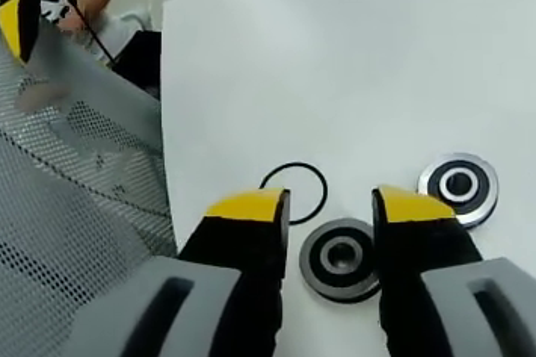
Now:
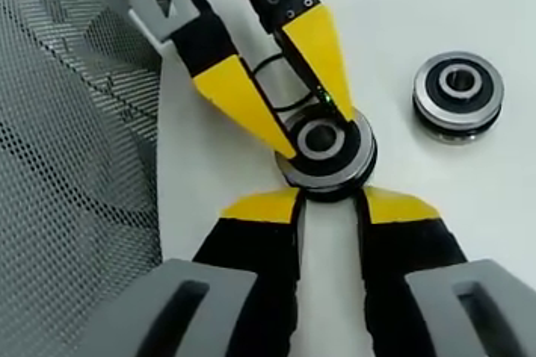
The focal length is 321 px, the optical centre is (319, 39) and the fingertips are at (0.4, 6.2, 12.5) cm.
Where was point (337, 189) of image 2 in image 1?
[359, 296]
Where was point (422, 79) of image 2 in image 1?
[423, 186]
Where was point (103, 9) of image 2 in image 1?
[94, 117]
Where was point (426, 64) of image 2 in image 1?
[425, 171]
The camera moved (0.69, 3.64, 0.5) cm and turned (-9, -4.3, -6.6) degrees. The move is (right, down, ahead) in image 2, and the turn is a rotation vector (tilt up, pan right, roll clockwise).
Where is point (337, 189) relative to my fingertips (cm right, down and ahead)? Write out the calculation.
Match in image 1: (359, 296)
Lens distortion: too large to triangulate
Depth ~ 11.3 cm
Right of the camera ~ 0.7 cm
Down from the camera ~ 5.7 cm
From the fingertips = (right, down, depth) - fingertips = (0.7, 5.7, 11.3) - (0.4, 6.2, 12.5) = (0.3, -0.5, -1.2) cm
Would closing now pinch that exact spot? yes
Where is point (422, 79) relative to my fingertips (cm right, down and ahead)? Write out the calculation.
Match in image 1: (423, 186)
Lens distortion: too large to triangulate
Depth ~ 13.7 cm
Right of the camera ~ 4.6 cm
Down from the camera ~ 1.8 cm
From the fingertips = (right, down, depth) - fingertips = (4.6, 1.8, 13.7) - (0.4, 6.2, 12.5) = (4.2, -4.4, 1.2) cm
Would closing now pinch that exact spot? no
